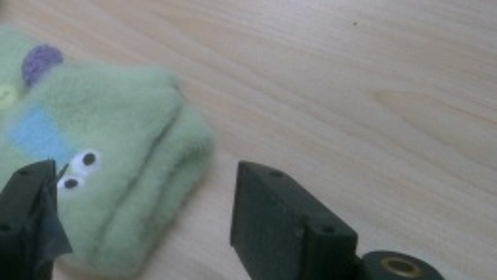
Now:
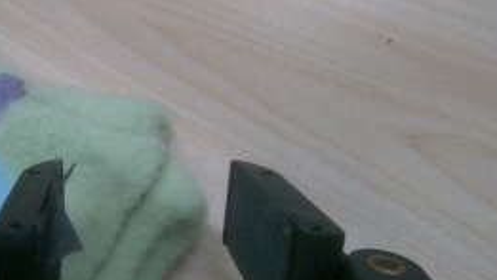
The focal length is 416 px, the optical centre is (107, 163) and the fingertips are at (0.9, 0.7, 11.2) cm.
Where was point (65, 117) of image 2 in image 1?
[97, 77]
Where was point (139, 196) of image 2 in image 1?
[161, 130]
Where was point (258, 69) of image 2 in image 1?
[249, 47]
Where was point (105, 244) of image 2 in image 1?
[137, 165]
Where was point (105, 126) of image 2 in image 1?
[130, 84]
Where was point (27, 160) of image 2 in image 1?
[68, 111]
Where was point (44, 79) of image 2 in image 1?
[73, 57]
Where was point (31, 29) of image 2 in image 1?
[60, 21]
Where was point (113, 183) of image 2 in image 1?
[140, 120]
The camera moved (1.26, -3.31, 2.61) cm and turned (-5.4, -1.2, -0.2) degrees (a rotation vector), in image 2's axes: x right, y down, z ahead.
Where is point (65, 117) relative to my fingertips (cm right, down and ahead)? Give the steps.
Same point in image 1: (97, 77)
Lens distortion: small
Corrected for the turn = (97, 77) rotated by (5.4, 1.2, 0.2) degrees = (106, 35)
Disparity in y = 35 - 117 = -82 px
Pixels from centre = 35 - 163 = -128 px
Depth = (focal length * move down - pixels from centre * move ahead) / disparity = (416 * (-3.31) - (-128) * 2.61) / (-82) = (-1376.96 - (-334.08)) / (-82) = -1042.88 / (-82) = 12.7 cm
Right of the camera = (x - centre x) * depth / focal length = (65 - 107) * 12.7 / 416 = -1.3 cm
Down from the camera = (y - centre y) * depth / focal length = (117 - 163) * 12.7 / 416 = -1.4 cm
From the fingertips = (right, down, depth) - fingertips = (-1.3, -1.4, 12.7) - (0.9, 0.7, 11.2) = (-2.2, -2.1, 1.5) cm
Between the fingers? no
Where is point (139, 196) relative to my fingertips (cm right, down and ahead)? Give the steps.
Same point in image 1: (161, 130)
Lens distortion: small
Corrected for the turn = (161, 130) rotated by (5.4, 1.2, 0.2) degrees = (171, 90)
Disparity in y = 90 - 196 = -106 px
Pixels from centre = 90 - 163 = -73 px
Depth = (focal length * move down - pixels from centre * move ahead) / disparity = (416 * (-3.31) - (-73) * 2.61) / (-106) = (-1376.96 - (-190.53)) / (-106) = -1186.43 / (-106) = 11.2 cm
Right of the camera = (x - centre x) * depth / focal length = (139 - 107) * 11.2 / 416 = 0.9 cm
Down from the camera = (y - centre y) * depth / focal length = (196 - 163) * 11.2 / 416 = 0.9 cm
From the fingertips = (right, down, depth) - fingertips = (0.9, 0.9, 11.2) - (0.9, 0.7, 11.2) = (0.0, 0.2, 0.0) cm
Between the fingers? yes
